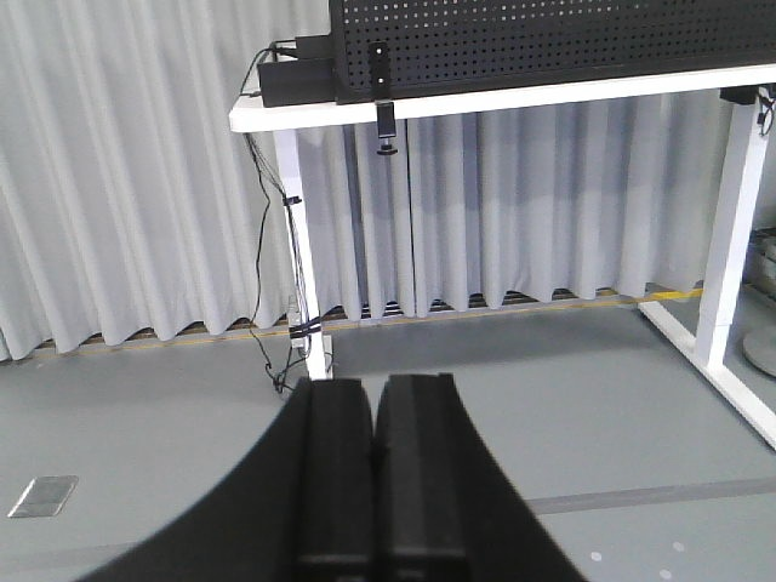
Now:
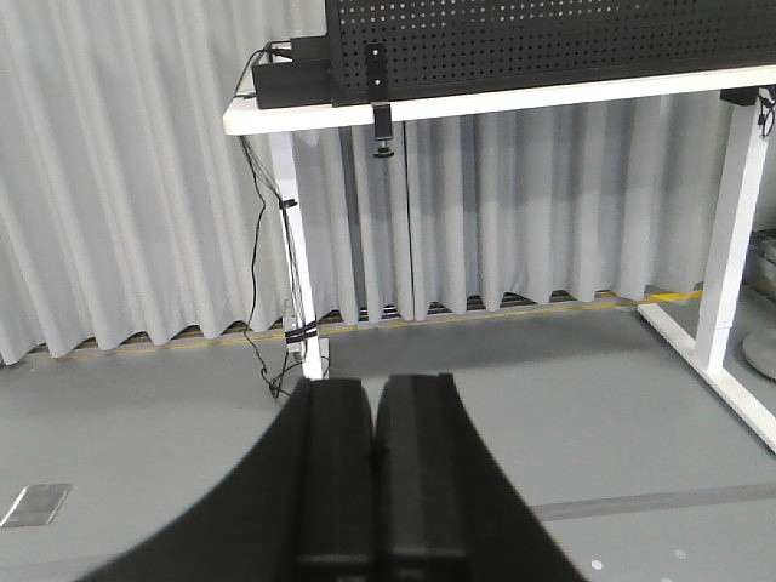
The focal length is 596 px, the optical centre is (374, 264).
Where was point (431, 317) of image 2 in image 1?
[432, 314]
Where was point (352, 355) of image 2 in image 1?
[355, 352]
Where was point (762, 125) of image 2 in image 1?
[761, 124]
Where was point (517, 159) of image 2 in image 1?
[519, 157]
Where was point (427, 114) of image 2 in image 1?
[430, 112]
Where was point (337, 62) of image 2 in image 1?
[341, 61]
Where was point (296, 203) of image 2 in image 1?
[300, 200]
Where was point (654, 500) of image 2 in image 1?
[653, 494]
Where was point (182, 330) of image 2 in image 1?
[187, 326]
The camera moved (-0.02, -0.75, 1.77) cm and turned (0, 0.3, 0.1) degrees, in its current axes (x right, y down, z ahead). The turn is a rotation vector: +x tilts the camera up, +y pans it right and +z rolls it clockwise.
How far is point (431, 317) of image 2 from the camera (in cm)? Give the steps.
In image 1: (432, 314)
Lens distortion: small
Corrected for the turn = (432, 314) rotated by (0, -0.3, -0.1) degrees = (429, 314)
Shift in y = 314 - 317 = -3 px, too small to triangulate
Depth by eye: about 198.0 cm
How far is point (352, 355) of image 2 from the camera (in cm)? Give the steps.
In image 1: (355, 352)
Lens distortion: small
Corrected for the turn = (355, 352) rotated by (0, -0.3, -0.1) degrees = (352, 352)
Shift in y = 352 - 355 = -3 px, too small to triangulate
Depth by eye: about 184.1 cm
